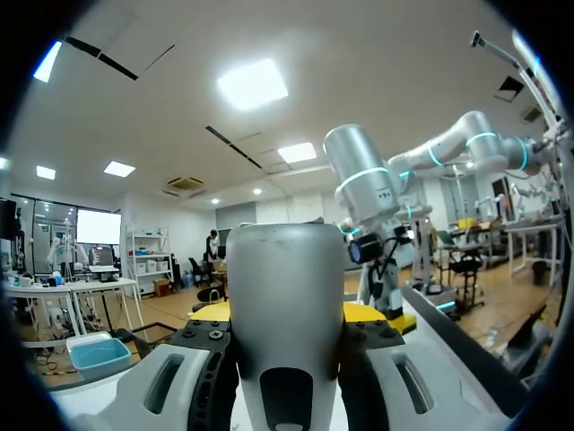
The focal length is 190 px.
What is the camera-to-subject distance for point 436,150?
1.500 feet

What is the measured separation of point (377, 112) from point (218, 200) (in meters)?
4.571

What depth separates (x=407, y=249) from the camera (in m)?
0.268

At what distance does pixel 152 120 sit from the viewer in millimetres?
1660

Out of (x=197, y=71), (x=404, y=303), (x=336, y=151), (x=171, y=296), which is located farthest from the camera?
(x=171, y=296)

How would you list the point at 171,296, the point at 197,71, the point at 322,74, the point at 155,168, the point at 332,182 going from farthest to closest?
the point at 332,182
the point at 171,296
the point at 155,168
the point at 322,74
the point at 197,71

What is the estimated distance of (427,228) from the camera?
175.9cm

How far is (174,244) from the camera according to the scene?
180.17 inches

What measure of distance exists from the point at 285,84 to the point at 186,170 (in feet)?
8.458

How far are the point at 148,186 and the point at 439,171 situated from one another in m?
7.453

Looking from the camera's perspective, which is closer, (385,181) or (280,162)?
(385,181)

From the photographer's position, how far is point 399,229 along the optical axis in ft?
0.891

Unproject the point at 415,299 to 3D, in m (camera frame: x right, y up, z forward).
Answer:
(0.418, -0.260, 0.500)

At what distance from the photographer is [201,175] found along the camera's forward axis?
11.790 ft

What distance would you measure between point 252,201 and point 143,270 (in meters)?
3.683

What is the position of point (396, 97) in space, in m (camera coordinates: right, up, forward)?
(1.357, 1.606, 1.771)

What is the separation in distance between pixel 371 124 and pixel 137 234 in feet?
17.184

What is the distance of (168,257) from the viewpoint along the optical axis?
166.76 inches

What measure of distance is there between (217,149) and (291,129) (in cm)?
124.1

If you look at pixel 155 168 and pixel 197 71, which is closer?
pixel 197 71

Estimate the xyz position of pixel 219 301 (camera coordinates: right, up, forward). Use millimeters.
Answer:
(-716, -785, 1677)

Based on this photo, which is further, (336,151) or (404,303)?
(404,303)

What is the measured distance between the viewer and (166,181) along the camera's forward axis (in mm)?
3495
